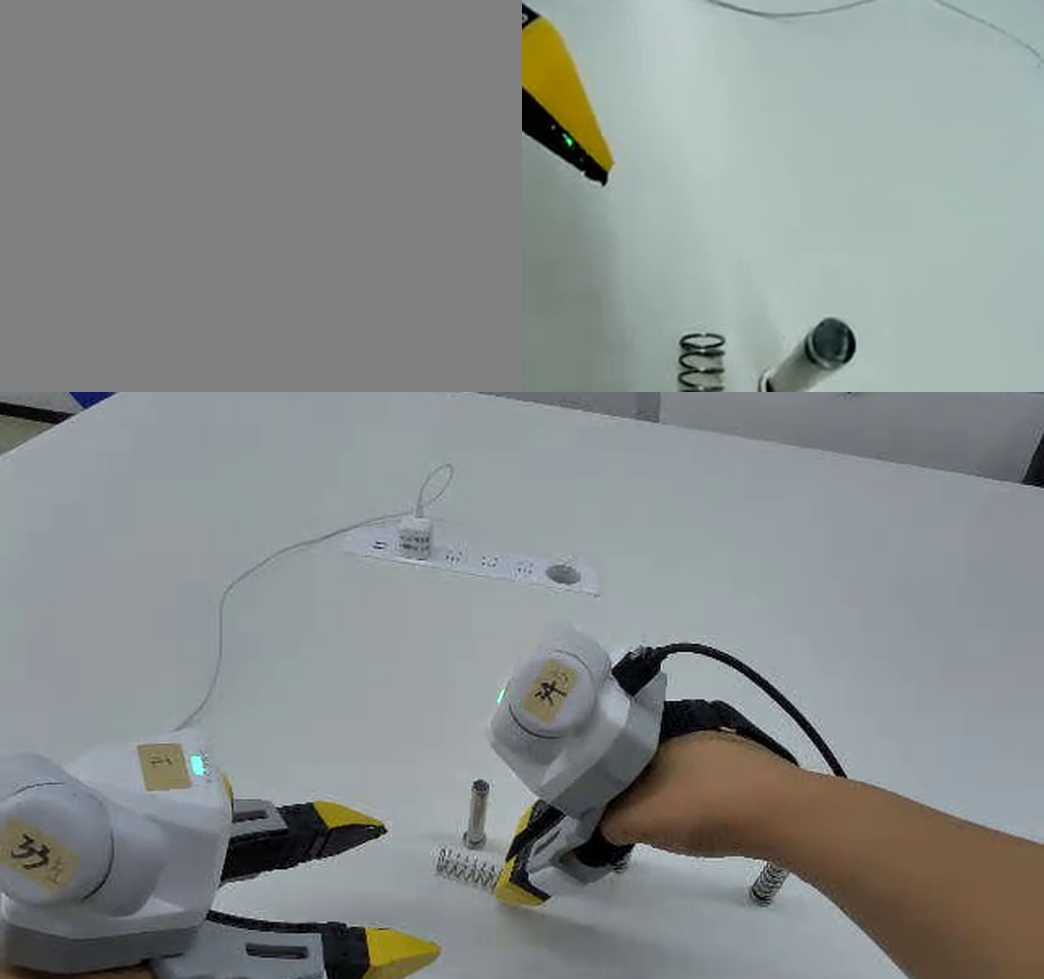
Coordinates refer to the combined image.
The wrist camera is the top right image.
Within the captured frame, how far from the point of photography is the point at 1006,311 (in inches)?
6.66

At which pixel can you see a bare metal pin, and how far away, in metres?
[809,361], 0.085 metres

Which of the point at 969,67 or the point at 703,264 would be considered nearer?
the point at 703,264

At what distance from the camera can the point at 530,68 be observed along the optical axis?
0.281 feet

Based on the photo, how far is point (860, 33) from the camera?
28.7cm

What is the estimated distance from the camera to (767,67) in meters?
0.238

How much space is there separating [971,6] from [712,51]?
337 millimetres

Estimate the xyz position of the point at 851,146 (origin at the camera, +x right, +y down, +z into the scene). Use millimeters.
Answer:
(35, -26, 208)

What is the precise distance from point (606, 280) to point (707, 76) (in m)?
0.132

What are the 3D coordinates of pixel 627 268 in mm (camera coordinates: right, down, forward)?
(-59, 27, 146)

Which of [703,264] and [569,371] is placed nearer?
[569,371]

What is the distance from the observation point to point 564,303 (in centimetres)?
13.2

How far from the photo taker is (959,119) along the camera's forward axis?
0.248m

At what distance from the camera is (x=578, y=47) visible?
23.0cm

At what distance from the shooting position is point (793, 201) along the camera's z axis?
180 millimetres

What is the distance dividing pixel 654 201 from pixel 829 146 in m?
0.090

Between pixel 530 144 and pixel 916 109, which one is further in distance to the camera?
pixel 916 109
